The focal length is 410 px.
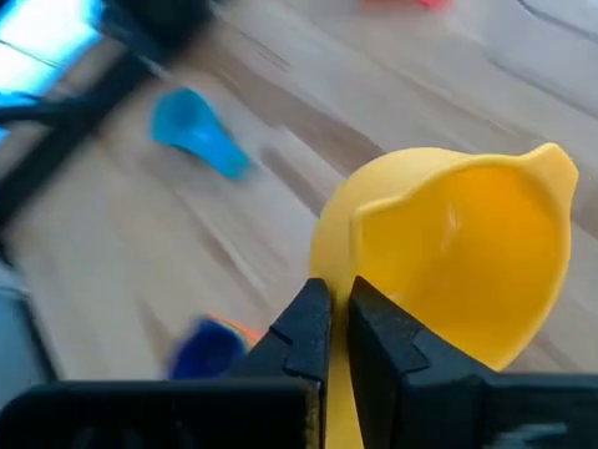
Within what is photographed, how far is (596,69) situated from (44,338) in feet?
1.998

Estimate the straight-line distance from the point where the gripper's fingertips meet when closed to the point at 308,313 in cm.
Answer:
2.9

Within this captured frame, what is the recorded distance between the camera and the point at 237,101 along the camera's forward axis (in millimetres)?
465

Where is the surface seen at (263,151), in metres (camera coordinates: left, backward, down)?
(0.037, -0.428, -0.077)

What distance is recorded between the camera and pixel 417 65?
15.44 inches

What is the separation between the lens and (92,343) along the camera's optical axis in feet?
1.414

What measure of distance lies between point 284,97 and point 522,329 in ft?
1.220

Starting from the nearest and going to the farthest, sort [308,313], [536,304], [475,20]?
[308,313]
[536,304]
[475,20]

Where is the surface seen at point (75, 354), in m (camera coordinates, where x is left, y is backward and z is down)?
(0.242, -0.435, 0.141)

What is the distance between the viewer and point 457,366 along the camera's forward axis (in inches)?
2.40

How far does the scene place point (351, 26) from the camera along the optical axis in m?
0.438

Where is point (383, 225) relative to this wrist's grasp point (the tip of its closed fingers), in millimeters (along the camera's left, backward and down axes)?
(-17, -23, -19)

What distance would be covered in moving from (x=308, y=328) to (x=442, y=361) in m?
0.024

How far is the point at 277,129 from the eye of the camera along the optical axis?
1.412 ft

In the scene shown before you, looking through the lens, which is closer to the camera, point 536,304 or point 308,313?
point 308,313

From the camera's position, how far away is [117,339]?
0.420 meters

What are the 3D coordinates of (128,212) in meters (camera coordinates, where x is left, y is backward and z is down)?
(0.199, -0.473, -0.014)

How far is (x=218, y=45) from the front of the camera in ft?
1.666

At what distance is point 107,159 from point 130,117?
6.2cm

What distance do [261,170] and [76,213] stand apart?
260 millimetres

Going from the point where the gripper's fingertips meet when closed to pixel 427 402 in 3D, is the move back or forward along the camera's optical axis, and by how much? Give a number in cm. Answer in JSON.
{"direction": "back", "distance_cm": 6.0}

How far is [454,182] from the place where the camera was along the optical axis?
0.133 metres

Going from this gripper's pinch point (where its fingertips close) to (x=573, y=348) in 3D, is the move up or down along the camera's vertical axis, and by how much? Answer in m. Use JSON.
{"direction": "down", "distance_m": 0.067}

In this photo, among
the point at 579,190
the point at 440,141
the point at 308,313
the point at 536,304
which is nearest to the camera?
the point at 308,313

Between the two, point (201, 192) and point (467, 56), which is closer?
point (467, 56)

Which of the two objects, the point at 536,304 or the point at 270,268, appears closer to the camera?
the point at 536,304
